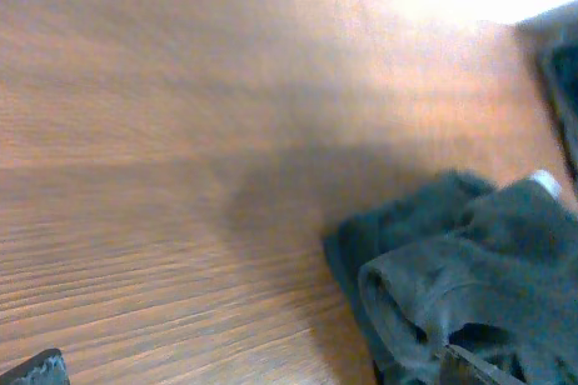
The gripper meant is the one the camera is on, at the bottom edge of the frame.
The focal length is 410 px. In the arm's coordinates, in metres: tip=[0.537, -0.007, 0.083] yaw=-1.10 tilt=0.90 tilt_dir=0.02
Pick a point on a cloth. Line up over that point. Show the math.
Cloth: pixel (472, 268)
Spot straight below the gripper: (144, 364)
Offset right in the picture ≈ 0.167 m
Offset up in the picture ≈ 0.053 m
Picture right, in the arm's axes = (cos(yaw), sin(yaw)) = (cos(-1.10), sin(-1.10)) = (0.454, -0.891)
Picture up, in the arm's axes = (-sin(yaw), cos(yaw)) = (0.891, 0.454)
Move = offset right × picture right + offset up × picture up = 0.167 × (0.454, -0.891) + 0.053 × (0.891, 0.454) = (0.123, -0.125) m
Target = tip + move = (0.537, -0.007) + (0.123, -0.125) = (0.660, -0.132) m
Length of the move = √(0.123² + (-0.125)²) = 0.175 m
Lined up before moving (within 0.02 m)? 0.175 ≥ 0.02, so no
